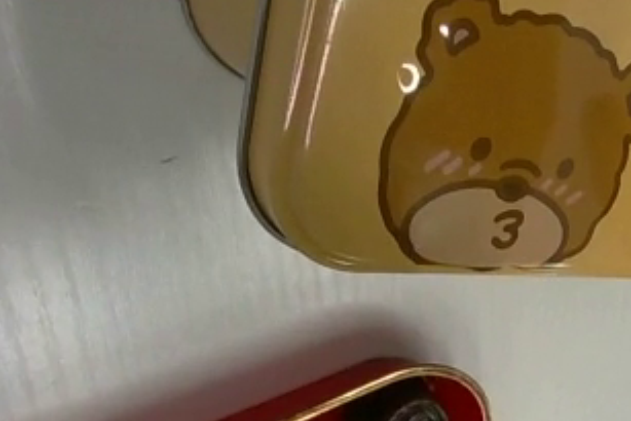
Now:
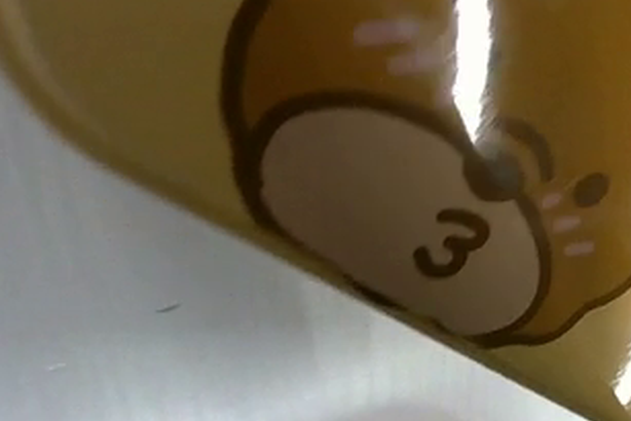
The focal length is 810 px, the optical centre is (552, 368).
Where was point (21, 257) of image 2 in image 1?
[57, 97]
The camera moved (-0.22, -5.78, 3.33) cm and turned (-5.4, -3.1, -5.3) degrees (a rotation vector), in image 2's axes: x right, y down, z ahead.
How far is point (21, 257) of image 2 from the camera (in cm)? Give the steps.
Same point in image 1: (57, 97)
Lens distortion: too large to triangulate
Depth ≈ 11.7 cm
